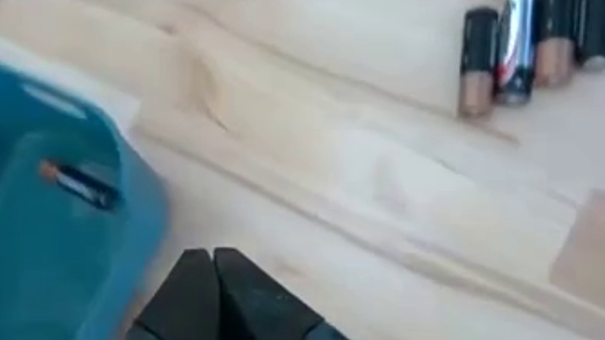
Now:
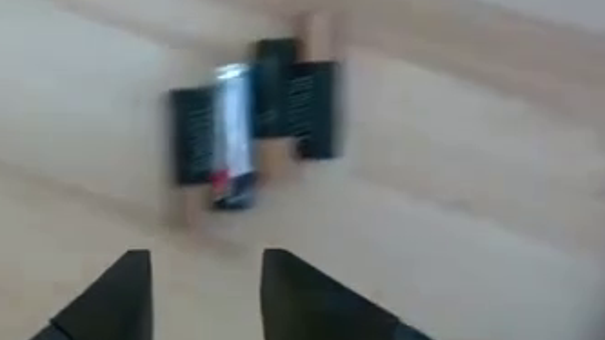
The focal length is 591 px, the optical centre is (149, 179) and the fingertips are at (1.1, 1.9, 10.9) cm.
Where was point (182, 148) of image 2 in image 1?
[471, 48]
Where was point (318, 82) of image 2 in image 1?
[595, 2]
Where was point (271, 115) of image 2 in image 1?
[548, 24]
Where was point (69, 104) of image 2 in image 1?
[387, 31]
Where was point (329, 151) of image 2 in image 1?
[603, 53]
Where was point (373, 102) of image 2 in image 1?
out of view
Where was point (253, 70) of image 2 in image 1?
out of view
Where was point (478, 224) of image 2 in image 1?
out of view
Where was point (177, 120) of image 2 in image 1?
[469, 29]
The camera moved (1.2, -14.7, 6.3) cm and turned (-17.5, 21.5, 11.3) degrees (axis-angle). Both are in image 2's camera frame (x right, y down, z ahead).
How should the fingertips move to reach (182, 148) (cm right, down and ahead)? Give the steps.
Match in image 1: (471, 48)
Lens distortion: small
Without the rotation = (471, 48) rotated by (17.5, -21.5, -11.3) degrees = (197, -176)
Disparity in y = -176 − 148 = -324 px
Pixels from centre = -176 − 179 = -355 px
Depth = (focal length × move down − pixels from centre × move ahead) / disparity = (591 × (-14.7) − (-355) × 6.3) / (-324) = (-8687.7 − (-2236.5)) / (-324) = -6451.2 / (-324) = 19.9 cm
Right of the camera = (x − centre x) × depth / focal length = (182 − 149) × 19.9 / 591 = 1.1 cm
Down from the camera = (y − centre y) × depth / focal length = (148 − 179) × 19.9 / 591 = -1.0 cm
Offset = (right, down, depth) − fingertips = (1.1, -1.0, 19.9) − (1.1, 1.9, 10.9) = (0.0, -2.9, 9.0) cm
Is that point where the fingertips would close? no
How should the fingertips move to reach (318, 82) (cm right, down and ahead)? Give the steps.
Match in image 1: (595, 2)
Lens distortion: small
Without the rotation = (595, 2) rotated by (17.5, -21.5, -11.3) degrees = (298, -232)
Disparity in y = -232 − 82 = -314 px
Pixels from centre = -232 − 179 = -411 px
Depth = (focal length × move down − pixels from centre × move ahead) / disparity = (591 × (-14.7) − (-411) × 6.3) / (-314) = (-8687.7 − (-2589.3)) / (-314) = -6098.4 / (-314) = 19.4 cm
Right of the camera = (x − centre x) × depth / focal length = (318 − 149) × 19.4 / 591 = 5.5 cm
Down from the camera = (y − centre y) × depth / focal length = (82 − 179) × 19.4 / 591 = -3.2 cm
Offset = (right, down, depth) − fingertips = (5.5, -3.2, 19.4) − (1.1, 1.9, 10.9) = (4.4, -5.1, 8.5) cm
Is that point where the fingertips would close? no
